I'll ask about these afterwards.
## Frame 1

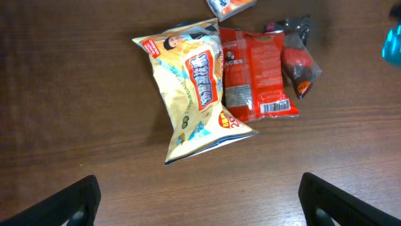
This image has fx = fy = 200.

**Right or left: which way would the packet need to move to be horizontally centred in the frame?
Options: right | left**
left

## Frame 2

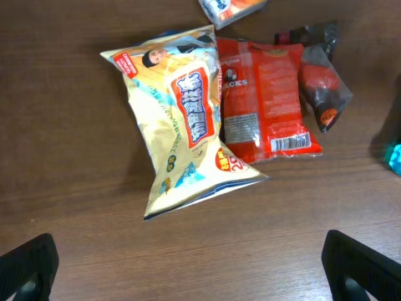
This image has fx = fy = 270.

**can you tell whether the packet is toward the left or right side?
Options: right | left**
right

